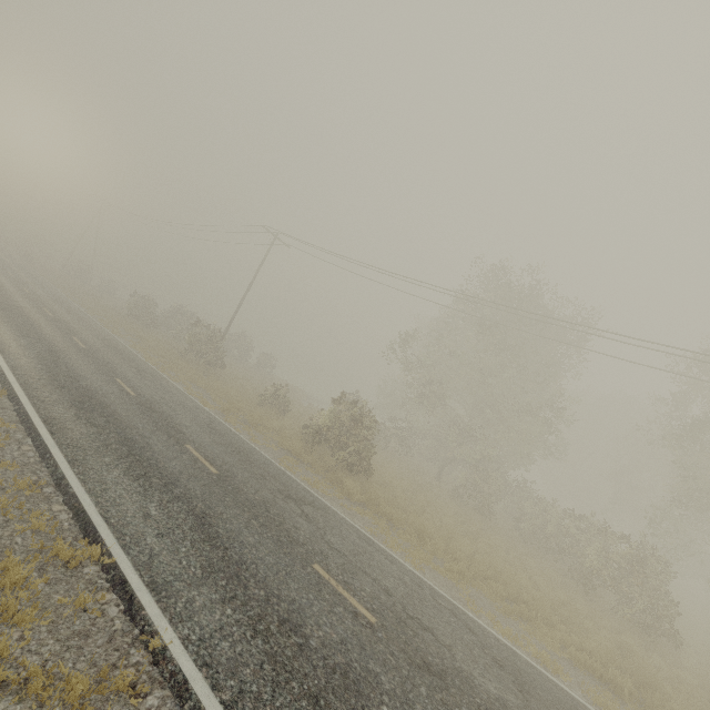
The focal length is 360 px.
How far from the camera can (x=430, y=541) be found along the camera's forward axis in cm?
1323

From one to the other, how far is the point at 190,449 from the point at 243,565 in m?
5.18

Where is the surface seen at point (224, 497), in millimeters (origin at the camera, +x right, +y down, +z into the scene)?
(-3399, 3718, 9258)

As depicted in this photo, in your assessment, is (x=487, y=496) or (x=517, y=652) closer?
(x=517, y=652)

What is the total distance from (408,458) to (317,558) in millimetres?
21636

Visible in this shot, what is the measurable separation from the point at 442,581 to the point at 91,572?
939cm

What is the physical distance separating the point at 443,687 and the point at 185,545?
5.36 metres

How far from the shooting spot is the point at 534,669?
831 cm

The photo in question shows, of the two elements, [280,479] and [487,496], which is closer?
[280,479]

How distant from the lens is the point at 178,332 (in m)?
33.1

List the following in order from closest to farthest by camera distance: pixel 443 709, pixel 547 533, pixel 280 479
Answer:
pixel 443 709
pixel 280 479
pixel 547 533

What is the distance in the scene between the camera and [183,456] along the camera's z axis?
10.5 metres

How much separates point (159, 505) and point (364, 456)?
10.2 metres

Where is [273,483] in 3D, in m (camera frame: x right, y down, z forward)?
(-2.69, 4.23, 11.72)

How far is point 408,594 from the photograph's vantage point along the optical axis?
888 cm

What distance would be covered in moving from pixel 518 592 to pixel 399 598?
20.8 ft

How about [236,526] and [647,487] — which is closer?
[236,526]

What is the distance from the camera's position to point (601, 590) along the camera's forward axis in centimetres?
1700

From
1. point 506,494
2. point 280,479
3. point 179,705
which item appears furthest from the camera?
point 506,494

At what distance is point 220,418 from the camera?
55.0ft
